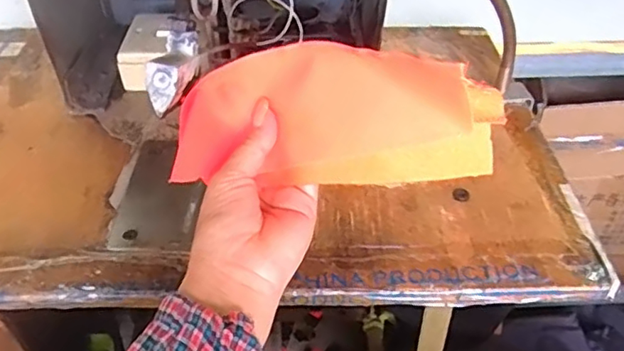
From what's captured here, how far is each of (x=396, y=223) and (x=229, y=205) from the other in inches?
6.43

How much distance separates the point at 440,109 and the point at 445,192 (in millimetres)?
168

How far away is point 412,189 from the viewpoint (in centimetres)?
47.9

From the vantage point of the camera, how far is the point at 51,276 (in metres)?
0.413

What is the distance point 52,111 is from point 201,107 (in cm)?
25.3

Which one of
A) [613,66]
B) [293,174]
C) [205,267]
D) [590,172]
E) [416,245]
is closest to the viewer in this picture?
[205,267]

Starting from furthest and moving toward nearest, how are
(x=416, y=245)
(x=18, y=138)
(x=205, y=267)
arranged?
(x=18, y=138) > (x=416, y=245) > (x=205, y=267)

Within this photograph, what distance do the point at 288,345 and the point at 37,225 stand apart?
0.861 meters

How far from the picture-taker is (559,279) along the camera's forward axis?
0.411 metres

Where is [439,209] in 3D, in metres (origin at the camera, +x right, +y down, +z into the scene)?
(0.103, 0.027, 0.462)

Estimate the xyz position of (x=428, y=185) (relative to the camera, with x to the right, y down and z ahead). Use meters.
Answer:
(0.098, 0.009, 0.483)

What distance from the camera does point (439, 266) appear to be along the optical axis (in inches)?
16.41

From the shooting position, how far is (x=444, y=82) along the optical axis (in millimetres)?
309

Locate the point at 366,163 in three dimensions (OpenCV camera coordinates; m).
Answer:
(0.034, -0.008, 0.355)

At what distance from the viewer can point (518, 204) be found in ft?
1.536

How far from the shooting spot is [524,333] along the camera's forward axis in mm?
1150

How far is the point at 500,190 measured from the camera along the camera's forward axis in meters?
0.480

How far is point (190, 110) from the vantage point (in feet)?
1.233

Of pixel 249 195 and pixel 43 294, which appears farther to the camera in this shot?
pixel 43 294

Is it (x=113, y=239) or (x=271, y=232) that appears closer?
(x=271, y=232)

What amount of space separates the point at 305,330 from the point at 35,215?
2.870ft

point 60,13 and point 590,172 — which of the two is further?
point 590,172

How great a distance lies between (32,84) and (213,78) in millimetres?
319
